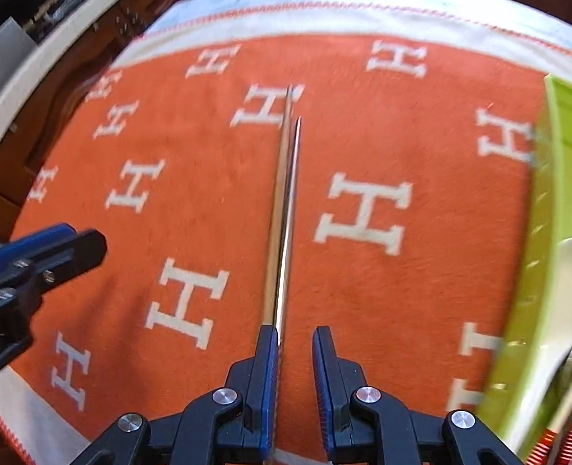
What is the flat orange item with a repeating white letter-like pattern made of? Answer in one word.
Cloth
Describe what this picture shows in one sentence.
A black two-fingered gripper is above two thin sticks lying side by side on an orange cloth with a white H pattern, with a green-sided container at the right edge.
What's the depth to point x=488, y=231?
around 174 millimeters
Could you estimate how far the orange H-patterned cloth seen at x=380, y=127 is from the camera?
around 227 millimeters
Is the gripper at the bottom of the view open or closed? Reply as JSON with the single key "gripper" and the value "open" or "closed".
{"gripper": "open"}
